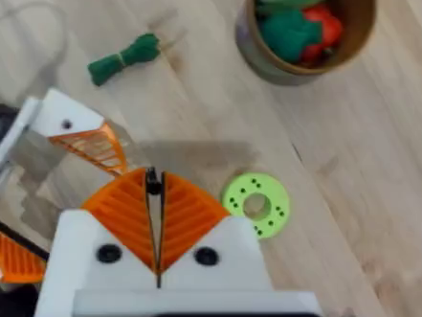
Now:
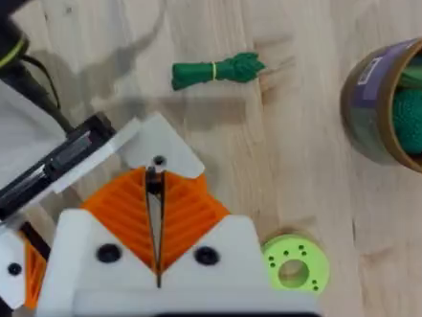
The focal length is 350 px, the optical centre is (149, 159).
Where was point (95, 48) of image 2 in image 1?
[21, 75]
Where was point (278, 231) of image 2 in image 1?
[232, 175]
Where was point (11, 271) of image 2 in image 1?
out of view
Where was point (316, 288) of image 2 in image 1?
[282, 214]
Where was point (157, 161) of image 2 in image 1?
[65, 125]
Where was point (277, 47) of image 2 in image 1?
[167, 23]
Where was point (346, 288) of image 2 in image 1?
[312, 206]
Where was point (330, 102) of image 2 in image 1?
[230, 51]
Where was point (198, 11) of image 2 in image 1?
[94, 17]
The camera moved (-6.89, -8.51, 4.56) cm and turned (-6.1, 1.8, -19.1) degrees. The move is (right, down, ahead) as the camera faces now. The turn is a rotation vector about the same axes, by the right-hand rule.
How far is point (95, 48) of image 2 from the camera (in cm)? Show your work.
In image 1: (21, 75)
Lens distortion: small
Corrected for the turn = (21, 75) rotated by (6.1, -1.8, 19.1) degrees = (46, -8)
Shift in y = -8 - 48 = -56 px
Pixels from centre = -8 - 159 = -167 px
Depth = (focal length * move down - pixels from centre * move ahead) / shift = (350 * (-8.51) - (-167) * 4.56) / (-56) = (-2978.5 - (-761.52)) / (-56) = -2216.98 / (-56) = 39.6 cm
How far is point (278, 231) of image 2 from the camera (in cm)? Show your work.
In image 1: (232, 175)
Lens distortion: small
Corrected for the turn = (232, 175) rotated by (6.1, -1.8, 19.1) degrees = (217, 163)
Shift in y = 163 - 231 = -68 px
Pixels from centre = 163 - 159 = 4 px
Depth = (focal length * move down - pixels from centre * move ahead) / shift = (350 * (-8.51) - 4 * 4.56) / (-68) = (-2978.5 - 18.24) / (-68) = -2996.74 / (-68) = 44.1 cm
